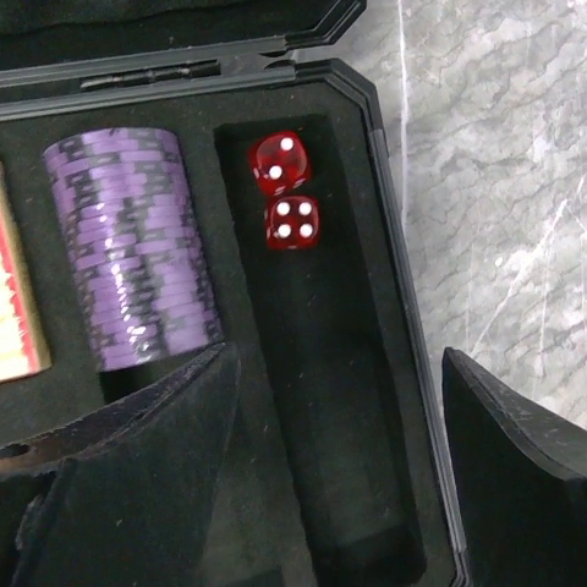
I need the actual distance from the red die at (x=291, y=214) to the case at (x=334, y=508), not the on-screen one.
About 115 mm
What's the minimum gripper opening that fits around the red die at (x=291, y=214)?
About 18 mm
